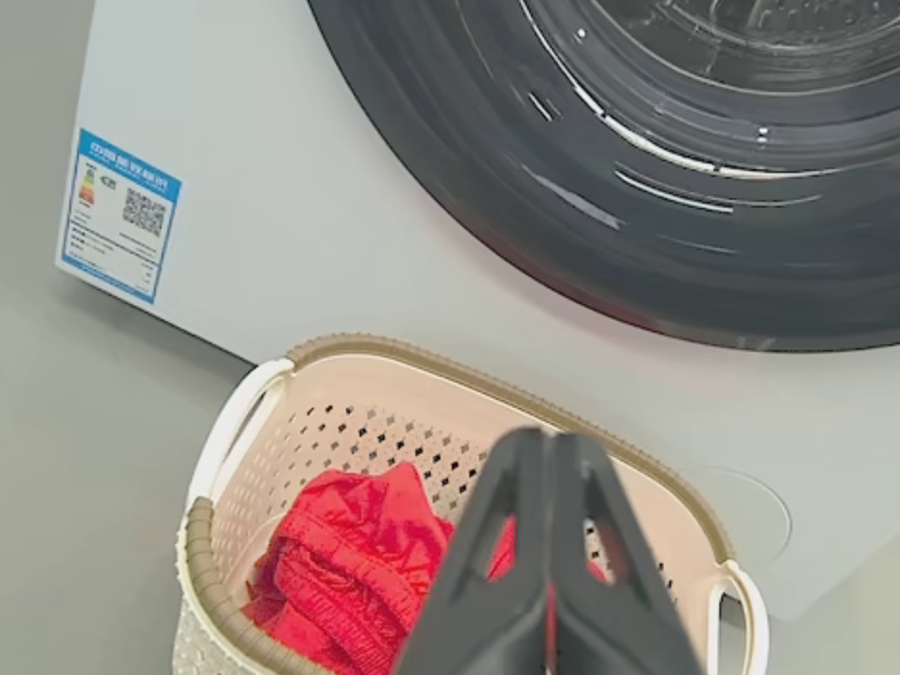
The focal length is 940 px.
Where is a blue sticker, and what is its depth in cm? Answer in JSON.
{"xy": [124, 193], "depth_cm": 55.8}
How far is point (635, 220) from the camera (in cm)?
50.6
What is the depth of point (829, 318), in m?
0.493
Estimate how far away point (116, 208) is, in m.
0.566
